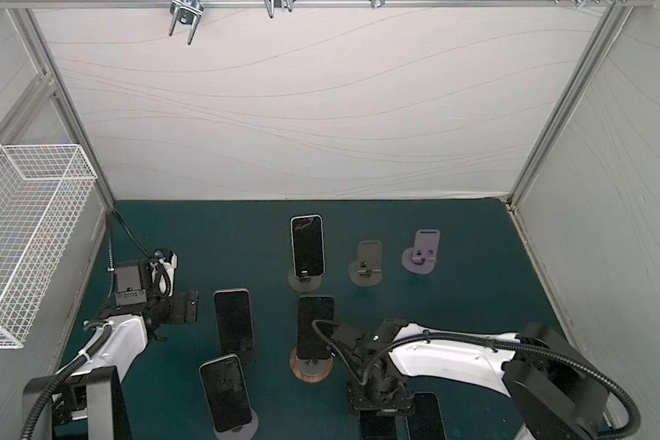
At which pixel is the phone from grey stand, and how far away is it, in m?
(423, 418), 0.838 m
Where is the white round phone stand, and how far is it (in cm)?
(299, 284), 106.9 cm
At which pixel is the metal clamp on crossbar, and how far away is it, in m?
(188, 9), 0.820 m
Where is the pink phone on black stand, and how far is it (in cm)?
(236, 334), 86.9 cm
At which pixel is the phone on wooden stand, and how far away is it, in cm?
(315, 319), 79.6 cm
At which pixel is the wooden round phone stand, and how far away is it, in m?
(311, 370), 0.912 m
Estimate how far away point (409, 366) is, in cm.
60.8
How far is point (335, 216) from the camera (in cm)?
121.9
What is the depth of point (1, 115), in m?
0.83
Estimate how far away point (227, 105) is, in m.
1.04
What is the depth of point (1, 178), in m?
0.77
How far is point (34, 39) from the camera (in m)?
0.89
